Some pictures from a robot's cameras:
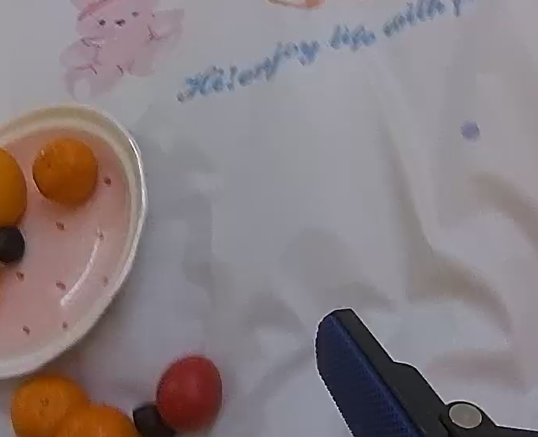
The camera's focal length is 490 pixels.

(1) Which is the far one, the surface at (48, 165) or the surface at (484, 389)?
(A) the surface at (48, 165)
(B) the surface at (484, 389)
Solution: A
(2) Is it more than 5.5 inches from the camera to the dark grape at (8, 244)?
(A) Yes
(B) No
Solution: A
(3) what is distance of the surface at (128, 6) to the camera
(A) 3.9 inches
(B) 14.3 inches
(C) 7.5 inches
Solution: B
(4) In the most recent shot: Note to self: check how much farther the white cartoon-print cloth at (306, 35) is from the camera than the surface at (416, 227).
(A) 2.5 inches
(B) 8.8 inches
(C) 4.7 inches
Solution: A
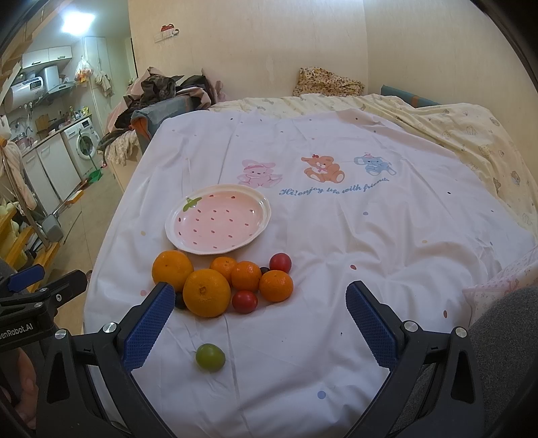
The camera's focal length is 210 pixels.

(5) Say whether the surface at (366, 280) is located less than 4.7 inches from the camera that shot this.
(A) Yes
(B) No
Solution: B
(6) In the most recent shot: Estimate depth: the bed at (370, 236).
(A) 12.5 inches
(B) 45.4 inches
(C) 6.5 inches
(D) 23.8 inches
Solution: A
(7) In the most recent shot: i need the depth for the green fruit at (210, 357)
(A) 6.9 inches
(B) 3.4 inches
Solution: A
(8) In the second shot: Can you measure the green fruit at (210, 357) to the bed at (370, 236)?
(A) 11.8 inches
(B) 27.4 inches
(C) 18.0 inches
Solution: A
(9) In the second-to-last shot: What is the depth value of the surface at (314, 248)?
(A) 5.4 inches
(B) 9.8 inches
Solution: B
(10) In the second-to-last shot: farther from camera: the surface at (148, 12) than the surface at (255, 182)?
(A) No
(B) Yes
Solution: B
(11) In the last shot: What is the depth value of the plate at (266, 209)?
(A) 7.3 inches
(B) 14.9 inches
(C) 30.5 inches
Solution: B
